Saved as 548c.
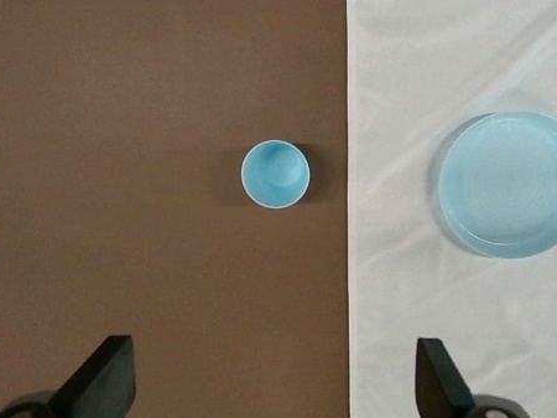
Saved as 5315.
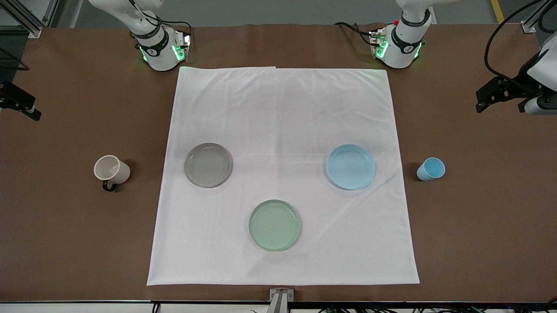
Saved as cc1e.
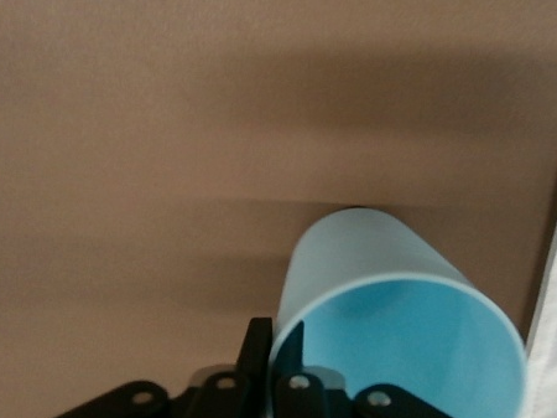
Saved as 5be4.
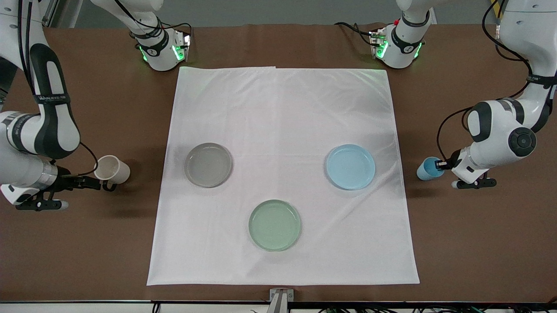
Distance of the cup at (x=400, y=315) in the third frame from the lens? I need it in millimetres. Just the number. 209
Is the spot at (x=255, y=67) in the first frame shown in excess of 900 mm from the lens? no
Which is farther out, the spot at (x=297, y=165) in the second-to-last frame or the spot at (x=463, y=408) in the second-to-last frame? spot at (x=297, y=165) in the second-to-last frame
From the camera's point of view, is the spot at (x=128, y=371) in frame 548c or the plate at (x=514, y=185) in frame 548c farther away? plate at (x=514, y=185) in frame 548c
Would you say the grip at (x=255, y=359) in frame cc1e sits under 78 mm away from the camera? no
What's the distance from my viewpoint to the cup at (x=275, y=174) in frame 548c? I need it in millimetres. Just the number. 610
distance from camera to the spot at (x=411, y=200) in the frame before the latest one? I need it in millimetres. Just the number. 202
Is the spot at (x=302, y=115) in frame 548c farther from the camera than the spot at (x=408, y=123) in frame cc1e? yes
